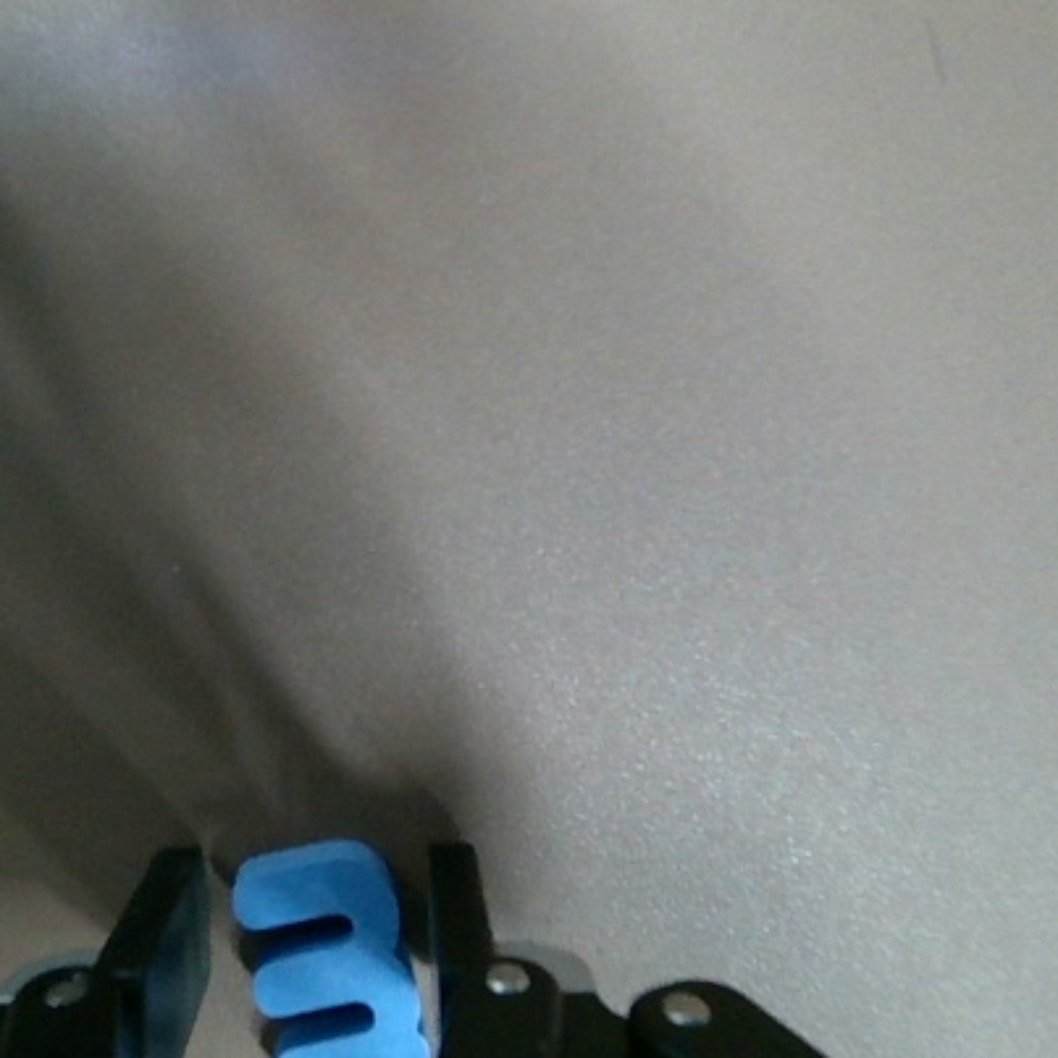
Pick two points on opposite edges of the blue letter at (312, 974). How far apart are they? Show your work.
Real span ~ 2.4 cm
Opposite edges: (254, 988), (410, 953)
Apparent span = sqrt((410 - 254)**2 + (988 - 953)**2) = 160 px
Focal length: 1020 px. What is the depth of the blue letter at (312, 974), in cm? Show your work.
Distance from the camera = focal length * real span / apparent span = 1020 * 2.4 / 160 = 15.3 cm
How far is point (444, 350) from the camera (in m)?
0.155
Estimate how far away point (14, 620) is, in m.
0.155
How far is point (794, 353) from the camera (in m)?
0.156
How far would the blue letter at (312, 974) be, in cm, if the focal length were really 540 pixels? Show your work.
Distance from the camera = focal length * real span / apparent span = 540 * 2.4 / 160 = 8.1 cm
